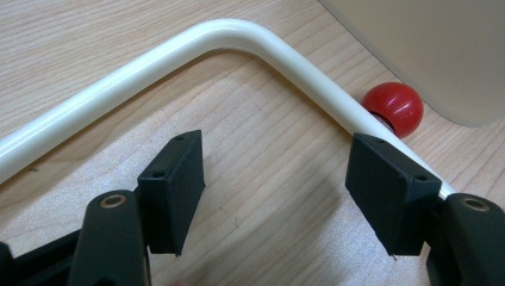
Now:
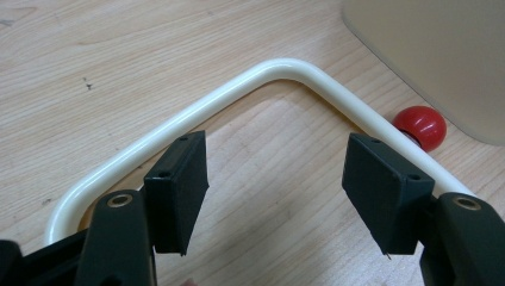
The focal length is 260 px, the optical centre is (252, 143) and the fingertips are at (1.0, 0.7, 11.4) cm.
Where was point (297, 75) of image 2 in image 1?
[247, 43]
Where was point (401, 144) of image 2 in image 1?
[372, 130]
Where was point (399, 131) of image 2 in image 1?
[370, 114]
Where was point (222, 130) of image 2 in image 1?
[152, 116]
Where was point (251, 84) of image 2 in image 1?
[188, 52]
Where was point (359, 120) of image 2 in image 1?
[321, 101]
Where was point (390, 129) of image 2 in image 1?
[358, 111]
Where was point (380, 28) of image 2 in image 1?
out of view
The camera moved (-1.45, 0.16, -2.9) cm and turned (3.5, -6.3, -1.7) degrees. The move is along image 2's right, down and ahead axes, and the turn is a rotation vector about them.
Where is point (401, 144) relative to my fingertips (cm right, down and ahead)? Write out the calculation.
Match in image 1: (372, 130)
Lens distortion: small
Corrected for the turn = (372, 130) rotated by (-3.5, 6.3, 1.7) degrees = (409, 150)
Disparity in x = 409 - 401 = 8 px, too small to triangulate
Depth by eye ≈ 12.5 cm
Right of the camera = (x - centre x) * depth / focal length = (401 - 252) * 12.5 / 260 = 7.2 cm
Down from the camera = (y - centre y) * depth / focal length = (144 - 143) * 12.5 / 260 = 0.0 cm
From the fingertips = (right, down, depth) - fingertips = (7.2, 0.0, 12.5) - (1.0, 0.7, 11.4) = (6.2, -0.7, 1.1) cm
Is that point where the fingertips would close? no
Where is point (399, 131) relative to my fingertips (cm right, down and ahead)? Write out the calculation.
Match in image 1: (370, 114)
Lens distortion: small
Corrected for the turn = (370, 114) rotated by (-3.5, 6.3, 1.7) degrees = (406, 133)
Disparity in x = 406 - 399 = 7 px, too small to triangulate
Depth by eye ≈ 12.7 cm
Right of the camera = (x - centre x) * depth / focal length = (399 - 252) * 12.7 / 260 = 7.2 cm
Down from the camera = (y - centre y) * depth / focal length = (131 - 143) * 12.7 / 260 = -0.6 cm
From the fingertips = (right, down, depth) - fingertips = (7.2, -0.6, 12.7) - (1.0, 0.7, 11.4) = (6.2, -1.3, 1.3) cm
Is that point where the fingertips would close? no
